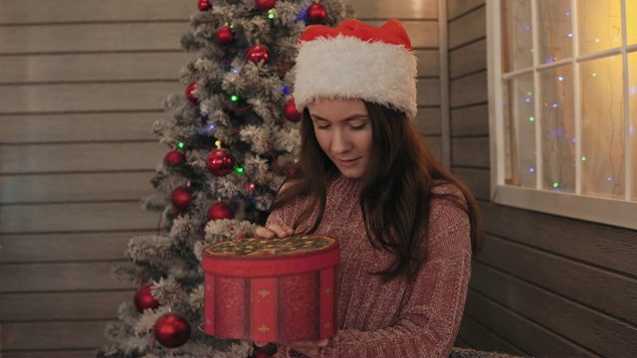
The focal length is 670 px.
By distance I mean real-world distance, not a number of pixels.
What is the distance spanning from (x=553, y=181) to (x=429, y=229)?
39.5 inches

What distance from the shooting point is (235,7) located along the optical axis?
2.48 metres

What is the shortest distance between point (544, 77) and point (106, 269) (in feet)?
7.39

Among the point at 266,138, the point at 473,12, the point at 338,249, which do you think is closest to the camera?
the point at 338,249

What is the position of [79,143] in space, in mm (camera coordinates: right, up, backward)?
(-1183, 175, -3299)

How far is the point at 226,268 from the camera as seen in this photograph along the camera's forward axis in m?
1.05

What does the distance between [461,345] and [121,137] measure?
1917mm

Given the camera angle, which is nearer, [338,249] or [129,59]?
[338,249]

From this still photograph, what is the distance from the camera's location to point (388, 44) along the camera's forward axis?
1.38m

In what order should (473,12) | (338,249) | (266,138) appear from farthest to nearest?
(473,12)
(266,138)
(338,249)

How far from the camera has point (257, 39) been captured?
2.42 m

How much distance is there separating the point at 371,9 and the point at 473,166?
3.19 ft

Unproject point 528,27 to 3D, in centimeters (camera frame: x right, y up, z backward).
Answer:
(73, 53, -234)

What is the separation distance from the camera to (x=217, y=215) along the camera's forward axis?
93.3 inches

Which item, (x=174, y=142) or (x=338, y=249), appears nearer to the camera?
(x=338, y=249)

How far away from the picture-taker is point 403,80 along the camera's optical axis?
1.38 meters

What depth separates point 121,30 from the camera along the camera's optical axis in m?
3.28

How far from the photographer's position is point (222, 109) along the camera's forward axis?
2.43m

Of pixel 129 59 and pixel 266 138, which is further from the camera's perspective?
pixel 129 59

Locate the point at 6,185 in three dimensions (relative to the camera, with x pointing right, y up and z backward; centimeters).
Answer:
(-153, -3, -328)

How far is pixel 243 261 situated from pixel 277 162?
1.43m

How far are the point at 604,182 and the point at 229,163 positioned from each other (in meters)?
1.21

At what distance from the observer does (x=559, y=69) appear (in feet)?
6.88
